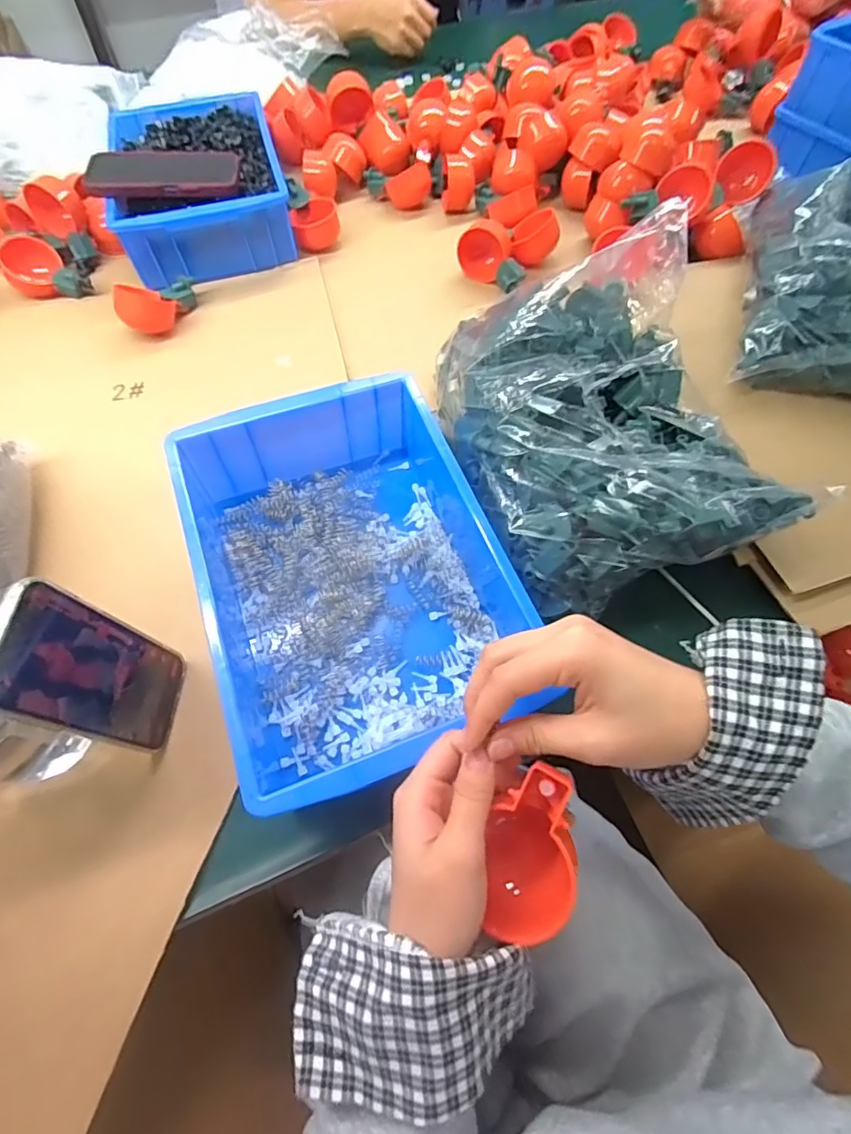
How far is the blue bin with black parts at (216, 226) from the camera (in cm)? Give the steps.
Endpoints: (178, 102), (211, 282)
Physical size: about 23.8 cm
Size in pixels = sqrt((211 - 178)^2 + (282 - 102)^2) = 183 px
Focal length: about 530 px
Depth = focal length * physical size / size in pixels = 530 * 23.8 / 183 = 68.9 cm
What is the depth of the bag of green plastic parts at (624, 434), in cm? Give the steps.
Endpoints: (555, 276), (690, 566)
Physical size: about 26.6 cm
Size in pixels = sqrt((690 - 555)^2 + (566 - 276)^2) = 320 px
Depth = focal length * physical size / size in pixels = 530 * 26.6 / 320 = 44.1 cm
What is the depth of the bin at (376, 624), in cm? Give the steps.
Endpoints: (306, 392), (407, 771)
Physical size: about 29.5 cm
Size in pixels = sqrt((407 - 306)^2 + (771 - 392)^2) = 392 px
Depth = focal length * physical size / size in pixels = 530 * 29.5 / 392 = 39.9 cm
